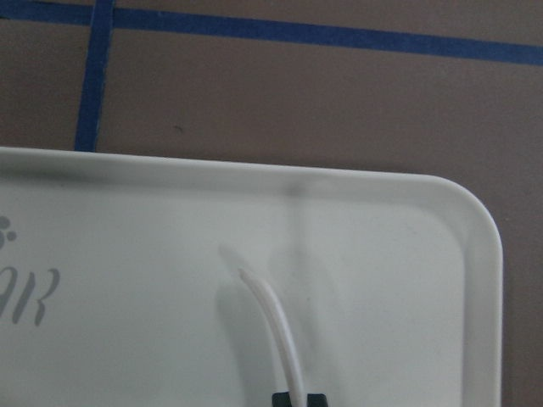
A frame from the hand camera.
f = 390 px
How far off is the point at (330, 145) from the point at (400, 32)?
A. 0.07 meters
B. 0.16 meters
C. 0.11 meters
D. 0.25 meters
A
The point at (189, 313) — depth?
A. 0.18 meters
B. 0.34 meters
A
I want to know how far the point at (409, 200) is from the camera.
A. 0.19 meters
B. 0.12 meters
A
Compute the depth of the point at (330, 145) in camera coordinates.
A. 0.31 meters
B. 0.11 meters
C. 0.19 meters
C
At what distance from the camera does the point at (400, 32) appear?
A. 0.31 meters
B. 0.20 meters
B
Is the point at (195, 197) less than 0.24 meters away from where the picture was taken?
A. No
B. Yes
B
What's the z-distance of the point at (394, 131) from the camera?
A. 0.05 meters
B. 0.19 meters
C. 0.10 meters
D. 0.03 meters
B
